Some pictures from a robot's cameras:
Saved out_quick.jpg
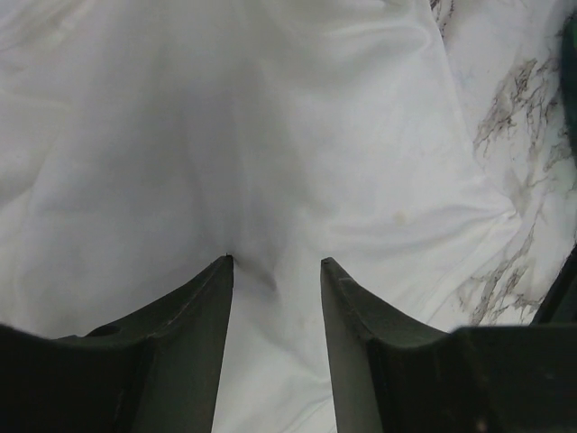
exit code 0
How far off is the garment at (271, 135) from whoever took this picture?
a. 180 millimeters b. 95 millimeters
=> a.
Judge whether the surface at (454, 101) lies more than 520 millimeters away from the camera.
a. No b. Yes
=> a.
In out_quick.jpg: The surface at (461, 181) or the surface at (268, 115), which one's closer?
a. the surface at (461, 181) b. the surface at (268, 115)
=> b.
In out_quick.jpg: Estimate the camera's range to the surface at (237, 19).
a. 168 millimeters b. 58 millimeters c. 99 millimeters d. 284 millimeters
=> a.
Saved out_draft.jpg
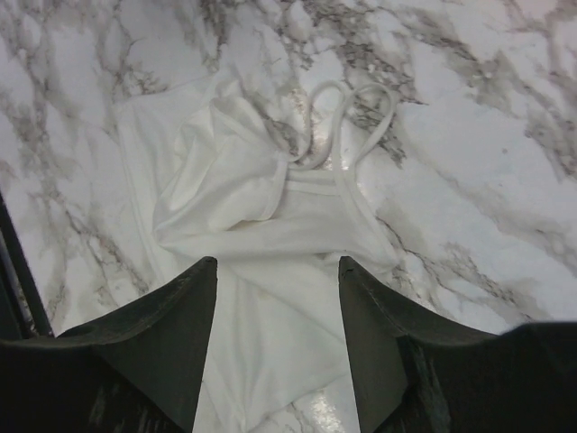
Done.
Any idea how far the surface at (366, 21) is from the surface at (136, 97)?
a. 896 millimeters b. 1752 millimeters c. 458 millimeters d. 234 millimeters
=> d.
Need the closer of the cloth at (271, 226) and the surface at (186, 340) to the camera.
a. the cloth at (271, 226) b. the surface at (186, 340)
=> b.
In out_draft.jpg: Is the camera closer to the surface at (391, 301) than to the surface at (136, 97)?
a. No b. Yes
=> b.
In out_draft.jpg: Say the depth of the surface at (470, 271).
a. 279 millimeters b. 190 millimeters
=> a.
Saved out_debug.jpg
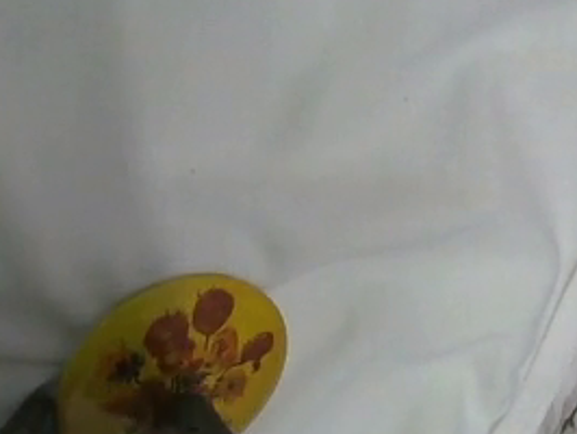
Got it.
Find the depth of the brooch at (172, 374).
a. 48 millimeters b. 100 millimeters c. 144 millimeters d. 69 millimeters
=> c.
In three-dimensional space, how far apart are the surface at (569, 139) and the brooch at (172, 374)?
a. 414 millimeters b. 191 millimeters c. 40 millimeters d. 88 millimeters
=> d.
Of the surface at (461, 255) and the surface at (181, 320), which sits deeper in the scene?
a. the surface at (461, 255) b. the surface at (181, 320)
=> a.
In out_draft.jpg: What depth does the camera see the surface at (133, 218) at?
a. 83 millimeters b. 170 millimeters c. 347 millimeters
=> c.
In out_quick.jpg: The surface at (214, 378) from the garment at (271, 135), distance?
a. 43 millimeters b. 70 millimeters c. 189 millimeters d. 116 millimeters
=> d.
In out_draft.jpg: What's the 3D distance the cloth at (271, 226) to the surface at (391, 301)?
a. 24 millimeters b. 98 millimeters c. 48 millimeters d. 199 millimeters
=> d.
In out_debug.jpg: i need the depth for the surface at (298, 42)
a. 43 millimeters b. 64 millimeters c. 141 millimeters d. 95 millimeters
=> c.
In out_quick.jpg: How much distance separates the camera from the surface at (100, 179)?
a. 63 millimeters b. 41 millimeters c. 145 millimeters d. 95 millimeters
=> c.
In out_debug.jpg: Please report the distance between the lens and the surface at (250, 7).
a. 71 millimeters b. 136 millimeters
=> b.
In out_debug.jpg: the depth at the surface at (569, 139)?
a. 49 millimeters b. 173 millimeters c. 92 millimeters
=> b.
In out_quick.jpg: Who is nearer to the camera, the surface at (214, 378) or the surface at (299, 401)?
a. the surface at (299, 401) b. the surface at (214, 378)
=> b.
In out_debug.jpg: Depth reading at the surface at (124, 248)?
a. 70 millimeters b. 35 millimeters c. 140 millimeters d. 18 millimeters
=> c.
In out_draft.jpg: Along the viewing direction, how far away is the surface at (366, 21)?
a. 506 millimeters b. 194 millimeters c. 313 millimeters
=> c.
